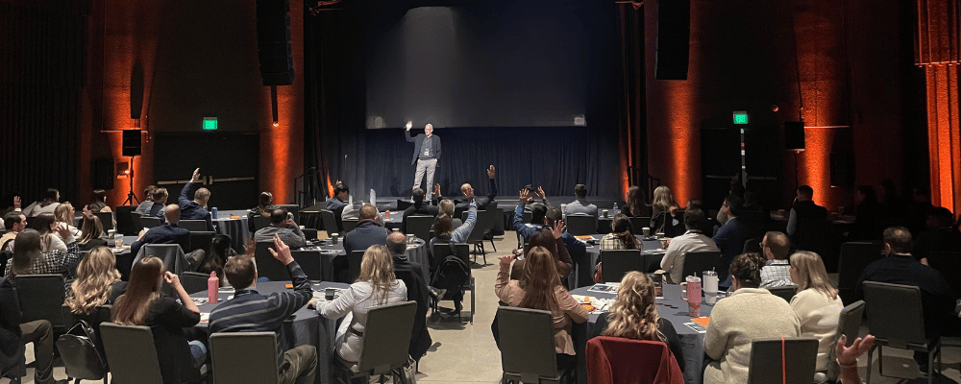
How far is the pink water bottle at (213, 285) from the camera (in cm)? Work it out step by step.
Endpoints: (213, 271), (213, 304)
Physical size ≈ 22.7 cm
Size in pixels = 304 - 271 = 33 px
Focal length ≈ 760 px
Distance from the camera = focal length × physical size / size in pixels = 760 × 22.7 / 33 = 522.8 cm
